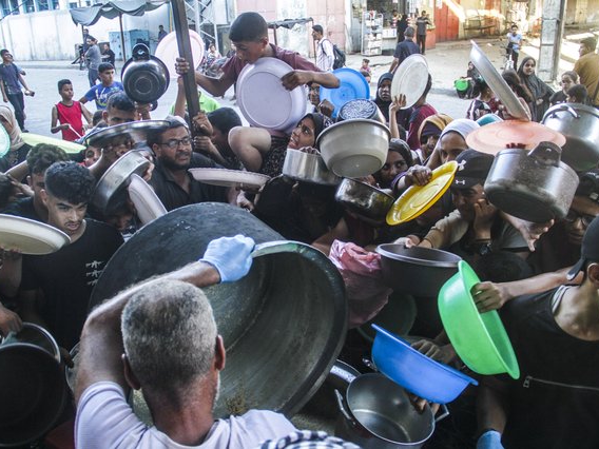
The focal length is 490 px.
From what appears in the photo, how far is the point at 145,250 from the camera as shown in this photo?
1.91m

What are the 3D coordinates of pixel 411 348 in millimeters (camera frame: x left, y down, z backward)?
(-469, 518, -2041)

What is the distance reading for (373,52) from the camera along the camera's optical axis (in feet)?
65.1

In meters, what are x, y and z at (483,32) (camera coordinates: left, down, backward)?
(-9.25, -9.68, -24.64)

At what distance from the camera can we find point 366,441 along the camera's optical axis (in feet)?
7.39

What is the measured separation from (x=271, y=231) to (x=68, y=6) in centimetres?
3136

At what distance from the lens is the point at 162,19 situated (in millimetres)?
21839

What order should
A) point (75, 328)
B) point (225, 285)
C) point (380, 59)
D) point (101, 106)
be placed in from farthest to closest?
1. point (380, 59)
2. point (101, 106)
3. point (75, 328)
4. point (225, 285)

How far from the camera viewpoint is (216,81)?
4130mm

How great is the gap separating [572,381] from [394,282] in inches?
32.8

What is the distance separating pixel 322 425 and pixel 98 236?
171 cm

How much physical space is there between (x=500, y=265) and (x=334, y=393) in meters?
1.17

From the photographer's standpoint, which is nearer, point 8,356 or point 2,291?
point 8,356

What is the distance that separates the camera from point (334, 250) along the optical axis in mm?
2750

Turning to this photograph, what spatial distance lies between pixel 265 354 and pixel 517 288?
121cm

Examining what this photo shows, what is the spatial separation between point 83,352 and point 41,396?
43.9 inches

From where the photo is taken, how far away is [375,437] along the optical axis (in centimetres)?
221

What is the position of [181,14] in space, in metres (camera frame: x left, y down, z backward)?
(0.80, -1.44, -3.31)

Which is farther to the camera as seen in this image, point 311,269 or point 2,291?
point 2,291

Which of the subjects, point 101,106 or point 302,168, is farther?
point 101,106

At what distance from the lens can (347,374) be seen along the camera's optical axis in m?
2.78

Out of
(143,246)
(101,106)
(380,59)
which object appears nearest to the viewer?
(143,246)

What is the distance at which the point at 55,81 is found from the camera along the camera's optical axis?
20.3 meters
